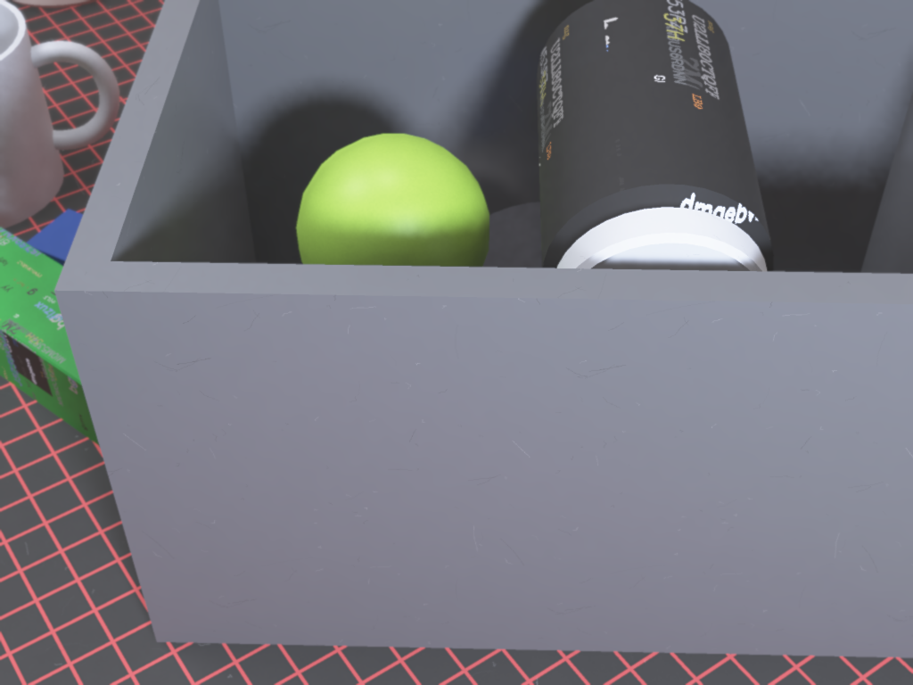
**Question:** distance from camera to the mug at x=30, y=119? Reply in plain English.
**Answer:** Approximately 62.0 centimetres.

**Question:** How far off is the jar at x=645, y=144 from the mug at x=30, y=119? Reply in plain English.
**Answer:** It comes to 35.8 centimetres.

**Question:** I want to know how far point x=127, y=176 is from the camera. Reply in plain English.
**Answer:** It's about 38.3 centimetres away.

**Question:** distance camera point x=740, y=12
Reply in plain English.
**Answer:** Approximately 49.0 centimetres.

